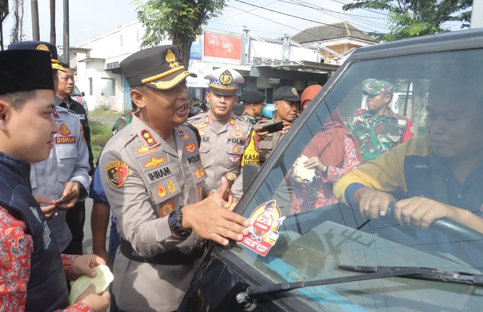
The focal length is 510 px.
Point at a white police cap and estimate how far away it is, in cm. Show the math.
Pixel: (224, 80)
Opposite edges: (204, 78), (243, 82)
Span in the image = √((243 − 204)² + (82 − 78)²) = 39 px
True span ≈ 24.7 cm
Depth = focal length × true span / span in the image = 510 × 24.7 / 39 = 323.0 cm
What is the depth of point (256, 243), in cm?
150.5
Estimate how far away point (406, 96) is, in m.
1.551
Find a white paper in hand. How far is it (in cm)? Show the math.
Pixel: (88, 281)
Opposite edges: (69, 296), (110, 272)
Span in the image = √((110 − 69)² + (296 − 272)²) = 48 px
True span ≈ 14.6 cm
Depth = focal length × true span / span in the image = 510 × 14.6 / 48 = 155.1 cm
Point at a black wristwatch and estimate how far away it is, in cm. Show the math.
Pixel: (177, 223)
Opposite edges: (172, 210), (183, 237)
Span in the image = √((183 − 172)² + (237 − 210)²) = 29 px
True span ≈ 8.9 cm
Depth = focal length × true span / span in the image = 510 × 8.9 / 29 = 156.5 cm
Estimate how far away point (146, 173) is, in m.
1.833
